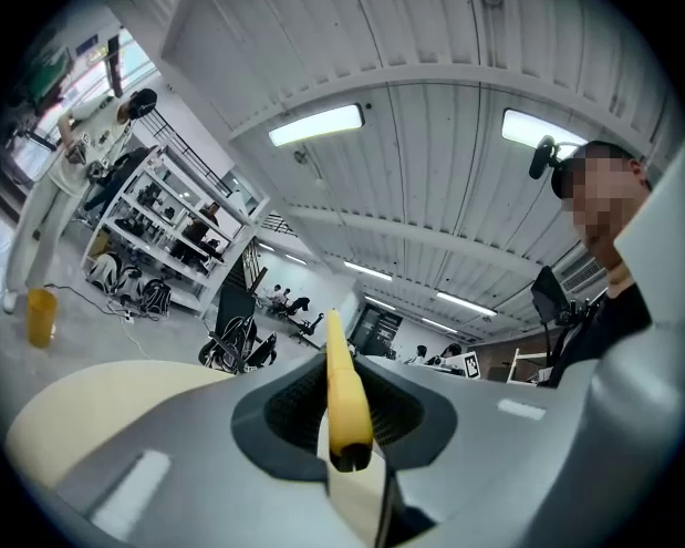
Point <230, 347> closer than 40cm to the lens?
no
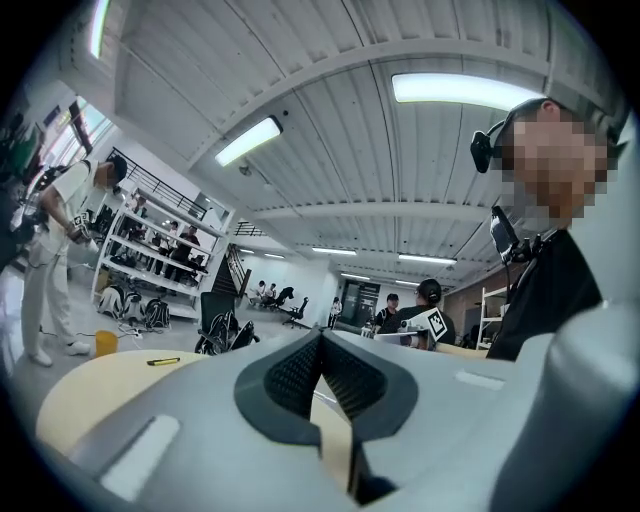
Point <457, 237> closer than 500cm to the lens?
yes
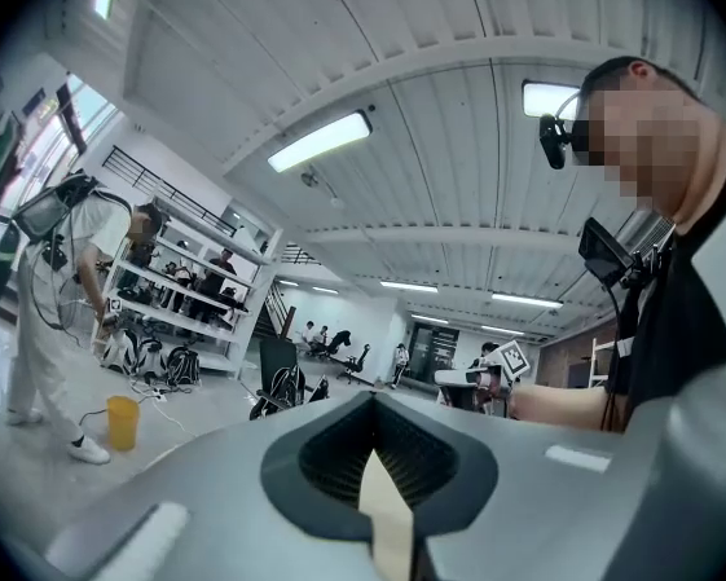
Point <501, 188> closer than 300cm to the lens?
yes
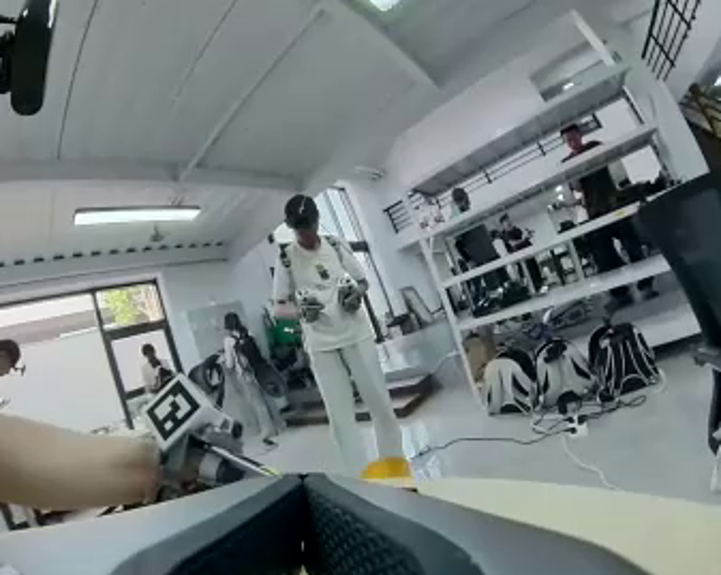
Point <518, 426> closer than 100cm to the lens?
no
